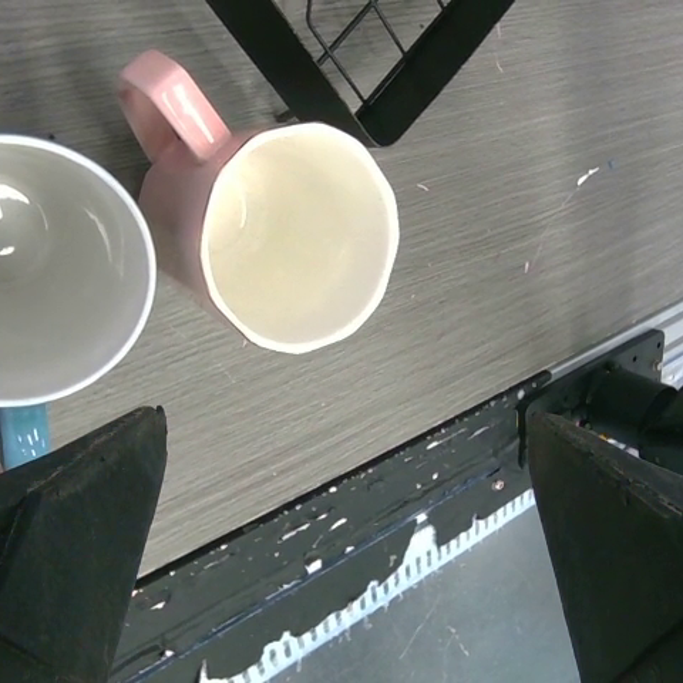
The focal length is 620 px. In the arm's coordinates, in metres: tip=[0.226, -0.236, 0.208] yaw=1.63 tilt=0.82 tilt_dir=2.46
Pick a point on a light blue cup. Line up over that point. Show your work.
Light blue cup: pixel (2, 248)
Going straight down, the gripper lands at: (117, 287)
Gap right in the image ≈ -0.048 m
Gap up in the image ≈ 0.024 m
Image right, in the arm's axes = (cos(yaw), sin(yaw)) = (cos(1.63), sin(1.63)) = (-0.059, 0.998)
Image up, in the arm's axes = (-sin(yaw), cos(yaw)) = (-0.998, -0.059)
Move = gap right × image right + gap up × image up = -0.048 × (-0.059, 0.998) + 0.024 × (-0.998, -0.059) = (-0.021, -0.049) m
Goal = tip + move = (0.226, -0.236) + (-0.021, -0.049) = (0.205, -0.285) m
Length of the move = √((-0.021)² + (-0.049)²) = 0.053 m
Already lined up (within 0.02 m)? 0.053 ≥ 0.02, so no
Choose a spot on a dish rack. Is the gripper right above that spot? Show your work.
Dish rack: pixel (366, 91)
Going straight down, the gripper lands at: (117, 287)
Gap right in the image ≈ 0.133 m
Gap up in the image ≈ 0.094 m
Image right, in the arm's axes = (cos(yaw), sin(yaw)) = (cos(1.63), sin(1.63)) = (-0.059, 0.998)
Image up, in the arm's axes = (-sin(yaw), cos(yaw)) = (-0.998, -0.059)
Move = gap right × image right + gap up × image up = 0.133 × (-0.059, 0.998) + 0.094 × (-0.998, -0.059) = (-0.102, 0.127) m
Goal = tip + move = (0.226, -0.236) + (-0.102, 0.127) = (0.124, -0.109) m
Length of the move = √((-0.102)² + 0.127²) = 0.163 m
Lined up (within 0.02 m)? 0.163 ≥ 0.02, so no
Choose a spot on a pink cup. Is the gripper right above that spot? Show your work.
Pink cup: pixel (269, 207)
Going straight down, the gripper lands at: (117, 287)
Gap right in the image ≈ 0.065 m
Gap up in the image ≈ 0.037 m
Image right, in the arm's axes = (cos(yaw), sin(yaw)) = (cos(1.63), sin(1.63)) = (-0.059, 0.998)
Image up, in the arm's axes = (-sin(yaw), cos(yaw)) = (-0.998, -0.059)
Move = gap right × image right + gap up × image up = 0.065 × (-0.059, 0.998) + 0.037 × (-0.998, -0.059) = (-0.041, 0.063) m
Goal = tip + move = (0.226, -0.236) + (-0.041, 0.063) = (0.185, -0.173) m
Length of the move = √((-0.041)² + 0.063²) = 0.075 m
Lined up (within 0.02 m)? 0.075 ≥ 0.02, so no
